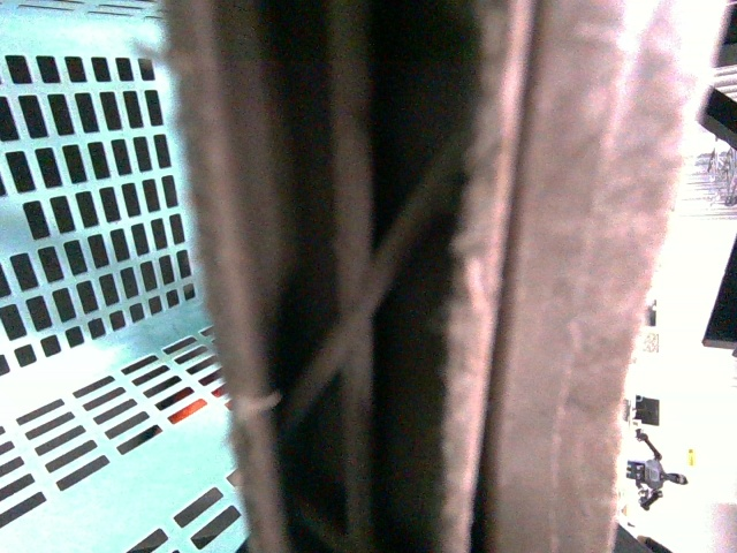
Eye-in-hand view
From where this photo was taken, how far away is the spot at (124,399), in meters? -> 0.271 meters
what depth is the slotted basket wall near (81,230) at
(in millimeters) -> 266 millimeters
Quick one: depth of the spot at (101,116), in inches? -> 10.1 inches
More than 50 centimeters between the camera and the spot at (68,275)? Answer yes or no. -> no
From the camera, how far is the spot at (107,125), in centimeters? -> 26.0 centimeters
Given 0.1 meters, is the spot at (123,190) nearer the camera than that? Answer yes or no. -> no
